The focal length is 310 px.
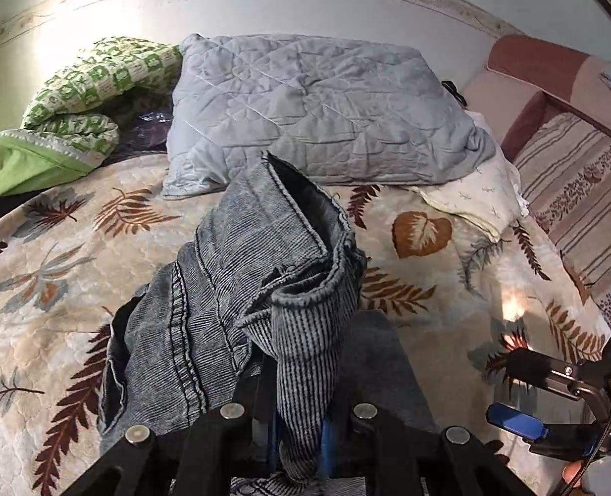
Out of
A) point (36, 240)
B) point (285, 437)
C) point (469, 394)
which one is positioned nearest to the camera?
point (285, 437)

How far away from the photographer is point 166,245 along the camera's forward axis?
1.262ft

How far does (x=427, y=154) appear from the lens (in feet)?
1.709

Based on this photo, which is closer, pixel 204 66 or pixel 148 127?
pixel 204 66

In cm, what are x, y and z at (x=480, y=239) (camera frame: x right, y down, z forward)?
(31.2, -2.1, 48.0)

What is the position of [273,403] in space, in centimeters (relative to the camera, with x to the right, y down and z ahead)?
(-0.9, 4.4, 7.8)

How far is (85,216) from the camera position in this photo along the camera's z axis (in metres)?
0.421

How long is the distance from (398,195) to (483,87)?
2.320 ft

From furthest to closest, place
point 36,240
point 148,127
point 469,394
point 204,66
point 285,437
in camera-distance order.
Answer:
point 148,127
point 204,66
point 36,240
point 469,394
point 285,437

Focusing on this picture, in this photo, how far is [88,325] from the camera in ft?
0.837

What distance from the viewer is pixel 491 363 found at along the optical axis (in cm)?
27.6

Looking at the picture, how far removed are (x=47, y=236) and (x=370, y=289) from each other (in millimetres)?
511

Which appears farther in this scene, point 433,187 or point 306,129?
point 433,187

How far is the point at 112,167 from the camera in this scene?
20.46 inches

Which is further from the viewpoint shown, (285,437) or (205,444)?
(285,437)

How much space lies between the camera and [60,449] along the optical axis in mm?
147

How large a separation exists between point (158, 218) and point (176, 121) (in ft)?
0.668

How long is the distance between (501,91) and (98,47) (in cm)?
119.5

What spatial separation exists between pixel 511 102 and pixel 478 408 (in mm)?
929

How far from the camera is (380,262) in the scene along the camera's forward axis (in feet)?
1.339

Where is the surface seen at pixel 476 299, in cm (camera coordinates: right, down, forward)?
(21.2, 5.9, 33.0)

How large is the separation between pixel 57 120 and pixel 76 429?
581mm

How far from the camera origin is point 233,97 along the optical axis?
0.502 meters
